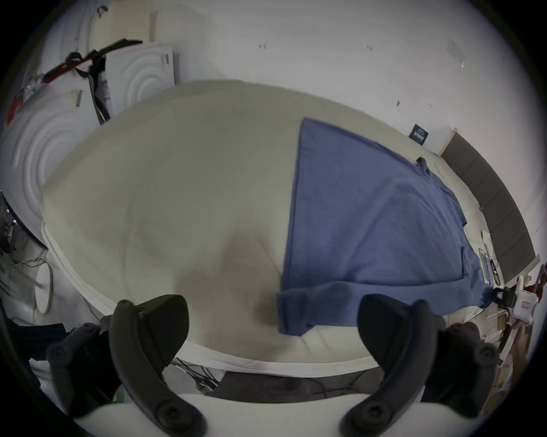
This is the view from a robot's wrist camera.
**Question:** Does the surface at (229,305) fall at a range of less than 20 cm from the camera?
**Answer:** Yep

**Question:** Does the surface at (190,142) fall at a range of less than 20 cm from the camera?
**Answer:** Nope

**Question:** Does the surface at (318,107) fall at a range of less than 42 cm from the camera?
**Answer:** Nope

**Question:** Does the surface at (187,233) fall at a range of less than 30 cm from the camera?
**Answer:** Yep

**Question:** Does the surface at (240,315) fall at a range of less than 9 cm from the camera?
**Answer:** Nope

**Question:** Does the surface at (163,274) fall at a range of less than 9 cm from the camera?
**Answer:** Nope

